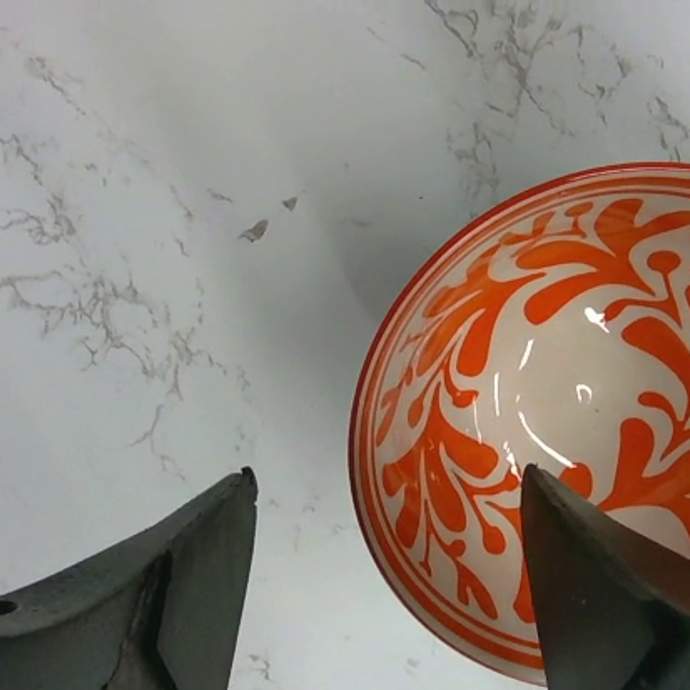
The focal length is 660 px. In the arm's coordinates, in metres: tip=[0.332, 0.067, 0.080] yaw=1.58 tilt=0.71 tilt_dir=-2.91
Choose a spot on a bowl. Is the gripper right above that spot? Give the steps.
Bowl: pixel (664, 334)
Where the gripper would land: (386, 485)
Offset right in the image ~ 0.065 m
Offset up in the image ~ 0.031 m
Image right, in the arm's axes = (cos(yaw), sin(yaw)) = (cos(1.58), sin(1.58)) = (-0.009, 1.000)
Image up, in the arm's axes = (-sin(yaw), cos(yaw)) = (-1.000, -0.009)
Move = offset right * image right + offset up * image up = 0.065 * (-0.009, 1.000) + 0.031 * (-1.000, -0.009) = (-0.032, 0.065) m
Target = tip + move = (0.332, 0.067) + (-0.032, 0.065) = (0.300, 0.132) m
Distance to move = sqrt((-0.032)**2 + 0.065**2) = 0.072 m
Lined up (within 0.02 m)? 0.072 >= 0.02, so no
